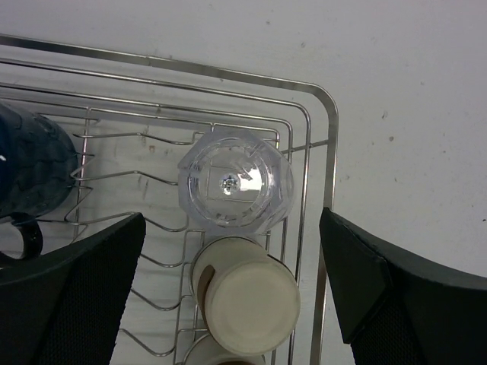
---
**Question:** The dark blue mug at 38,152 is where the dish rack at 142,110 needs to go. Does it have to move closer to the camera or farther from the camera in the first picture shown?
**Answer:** closer

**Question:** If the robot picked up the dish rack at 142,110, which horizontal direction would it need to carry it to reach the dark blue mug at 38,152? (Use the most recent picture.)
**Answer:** left

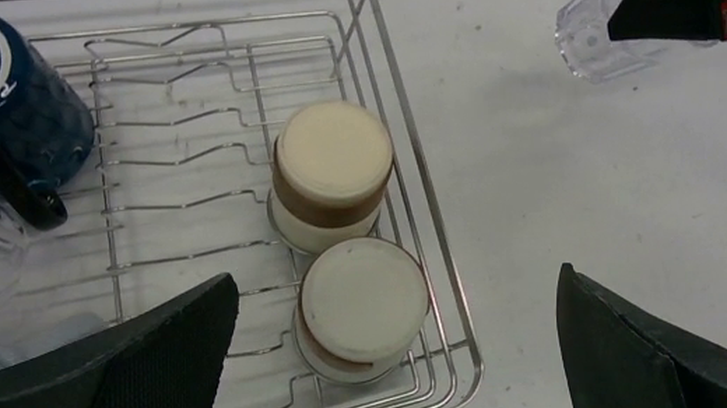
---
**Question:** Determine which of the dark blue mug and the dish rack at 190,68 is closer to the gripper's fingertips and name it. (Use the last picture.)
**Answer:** the dark blue mug

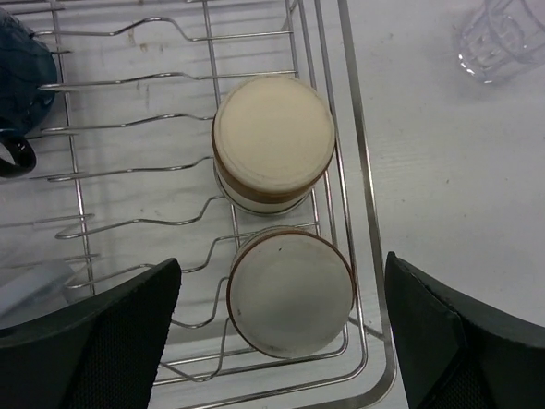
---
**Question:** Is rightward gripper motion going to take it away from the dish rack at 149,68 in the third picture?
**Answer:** yes

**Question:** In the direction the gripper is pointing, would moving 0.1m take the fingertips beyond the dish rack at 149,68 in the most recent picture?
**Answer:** no

